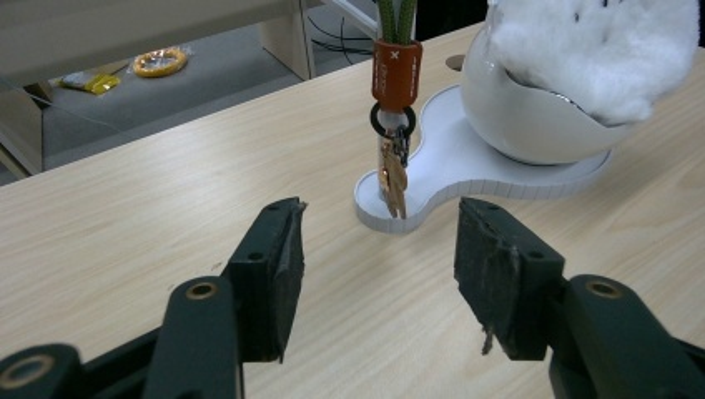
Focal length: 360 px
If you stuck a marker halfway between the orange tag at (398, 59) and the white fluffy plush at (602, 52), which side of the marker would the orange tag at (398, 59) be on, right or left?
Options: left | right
left
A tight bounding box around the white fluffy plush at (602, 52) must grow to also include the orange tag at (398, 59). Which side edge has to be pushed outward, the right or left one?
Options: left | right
left
